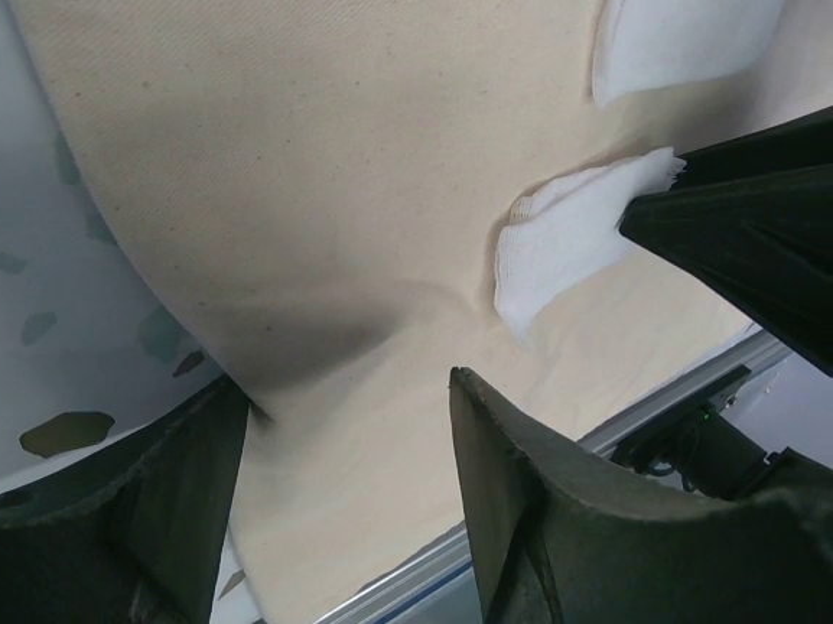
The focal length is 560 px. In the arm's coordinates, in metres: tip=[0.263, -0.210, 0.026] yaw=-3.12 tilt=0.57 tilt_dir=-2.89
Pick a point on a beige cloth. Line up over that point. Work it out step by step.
Beige cloth: at (308, 119)
Where the gripper would land: (323, 341)
Offset right in the image: about -0.001 m
Offset up in the image: about 0.067 m
Image right, in the arm's axes = (cos(yaw), sin(yaw)) = (cos(-3.12), sin(-3.12)) = (-1.000, -0.022)
Image up, in the arm's axes = (-sin(yaw), cos(yaw)) = (0.022, -1.000)
Move = offset right * image right + offset up * image up = -0.001 * (-1.000, -0.022) + 0.067 * (0.022, -1.000) = (0.002, -0.067) m
Goal = tip + move = (0.263, -0.210) + (0.002, -0.067) = (0.265, -0.277) m
Distance to move = sqrt(0.002^2 + (-0.067)^2) = 0.067 m
Lined up to begin with (within 0.02 m)? 0.067 >= 0.02, so no
